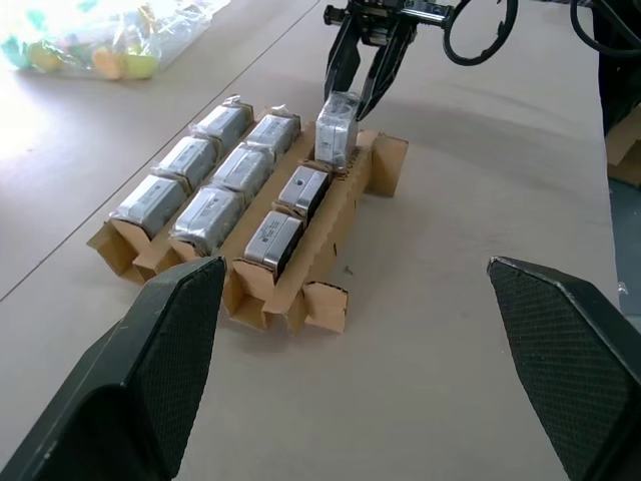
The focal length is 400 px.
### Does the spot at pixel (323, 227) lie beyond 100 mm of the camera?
yes

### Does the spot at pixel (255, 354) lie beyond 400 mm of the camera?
no

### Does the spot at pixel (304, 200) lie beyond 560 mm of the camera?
no

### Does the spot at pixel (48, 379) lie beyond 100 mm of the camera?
yes

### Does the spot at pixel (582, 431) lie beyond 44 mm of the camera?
yes

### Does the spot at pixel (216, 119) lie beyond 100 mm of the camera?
yes

